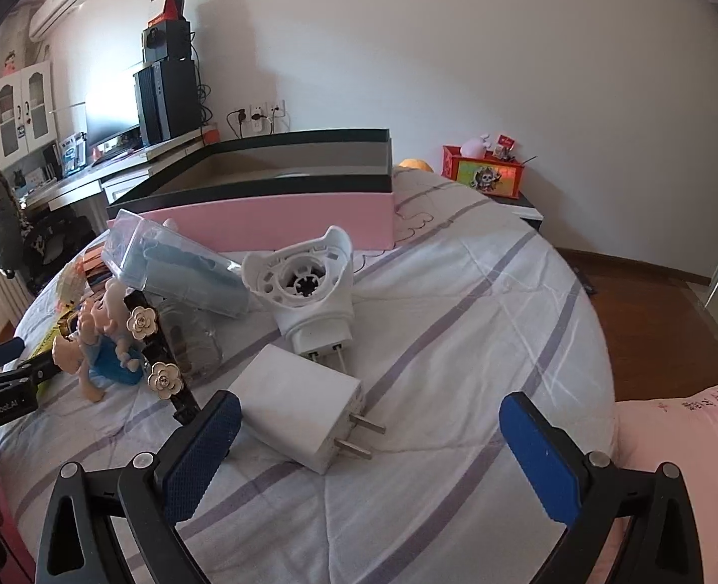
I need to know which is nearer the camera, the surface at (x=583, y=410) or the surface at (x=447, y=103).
surface at (x=583, y=410)
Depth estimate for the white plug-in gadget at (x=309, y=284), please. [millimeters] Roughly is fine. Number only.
156
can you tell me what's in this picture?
an open black and blue gripper is over a round table with a striped cloth, holding white plug-in devices, a flowered black clip, a small doll-like figure, a clear container and a pink and black box, with a desk and computer behind.
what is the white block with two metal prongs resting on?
it's resting on the white striped cloth covering the table.
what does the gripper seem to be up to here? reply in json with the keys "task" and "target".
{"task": "reaching toward items on a table, maybe to pick one up", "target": "possibly the white plug-in block"}
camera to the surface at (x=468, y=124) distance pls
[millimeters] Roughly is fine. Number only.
1186
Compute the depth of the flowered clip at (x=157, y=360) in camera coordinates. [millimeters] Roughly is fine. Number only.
111
